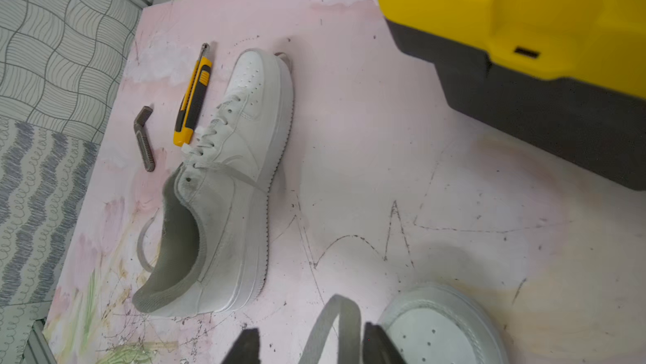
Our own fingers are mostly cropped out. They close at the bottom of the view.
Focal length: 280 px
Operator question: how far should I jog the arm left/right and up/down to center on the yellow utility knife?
6.7 in to the left; 1.5 in up
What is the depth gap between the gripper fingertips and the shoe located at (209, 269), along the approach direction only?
5.0 in
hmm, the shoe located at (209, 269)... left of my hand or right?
left
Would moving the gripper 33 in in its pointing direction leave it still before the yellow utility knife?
no
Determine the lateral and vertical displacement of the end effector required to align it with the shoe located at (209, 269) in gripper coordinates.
3.5 in to the left; 3.4 in down
